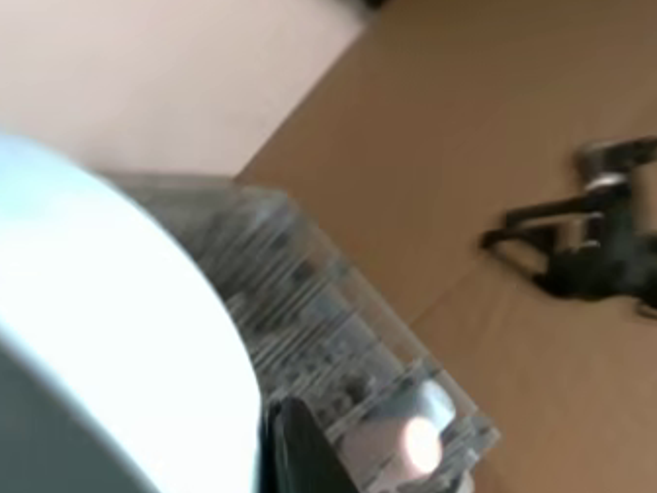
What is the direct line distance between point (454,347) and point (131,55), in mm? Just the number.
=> 686
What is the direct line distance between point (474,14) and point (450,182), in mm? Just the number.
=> 270
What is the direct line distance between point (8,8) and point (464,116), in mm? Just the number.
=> 719
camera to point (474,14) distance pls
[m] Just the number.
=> 1.016
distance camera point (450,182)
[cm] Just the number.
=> 105.6
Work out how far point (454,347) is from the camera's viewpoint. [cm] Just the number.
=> 107.3
